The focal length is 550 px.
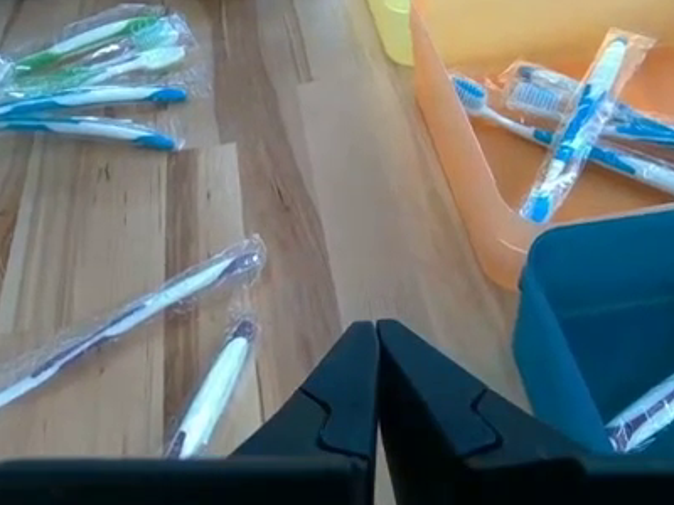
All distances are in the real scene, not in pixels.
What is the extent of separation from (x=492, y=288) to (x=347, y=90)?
6.73 inches

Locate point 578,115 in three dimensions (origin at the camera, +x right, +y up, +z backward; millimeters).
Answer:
(138, 78, -311)

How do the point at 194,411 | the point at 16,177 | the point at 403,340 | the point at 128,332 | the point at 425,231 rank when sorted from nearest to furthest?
1. the point at 403,340
2. the point at 194,411
3. the point at 128,332
4. the point at 425,231
5. the point at 16,177

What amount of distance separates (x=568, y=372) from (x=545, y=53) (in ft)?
0.856

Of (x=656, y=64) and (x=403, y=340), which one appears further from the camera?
(x=656, y=64)

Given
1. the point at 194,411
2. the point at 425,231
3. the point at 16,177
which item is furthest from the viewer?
the point at 16,177

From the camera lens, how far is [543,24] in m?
0.354

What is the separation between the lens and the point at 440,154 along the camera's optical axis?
321 millimetres

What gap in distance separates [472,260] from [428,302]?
3.5 cm

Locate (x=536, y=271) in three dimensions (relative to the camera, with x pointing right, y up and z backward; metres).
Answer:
(0.084, -0.008, -0.230)

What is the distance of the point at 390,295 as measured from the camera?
276mm

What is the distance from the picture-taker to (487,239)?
0.849ft

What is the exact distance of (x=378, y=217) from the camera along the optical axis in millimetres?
304

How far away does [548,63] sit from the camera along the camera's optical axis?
14.41 inches

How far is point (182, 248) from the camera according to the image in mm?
296

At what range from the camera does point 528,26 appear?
353mm

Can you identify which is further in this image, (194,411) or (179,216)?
(179,216)

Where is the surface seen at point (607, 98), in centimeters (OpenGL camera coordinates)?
(15.8, 9.0, -31.8)

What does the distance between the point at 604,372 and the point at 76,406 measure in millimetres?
240

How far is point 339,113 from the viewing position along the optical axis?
0.353m

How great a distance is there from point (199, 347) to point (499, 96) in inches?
9.23

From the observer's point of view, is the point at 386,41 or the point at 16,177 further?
the point at 386,41

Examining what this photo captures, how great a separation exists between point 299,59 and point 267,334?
21.4 cm
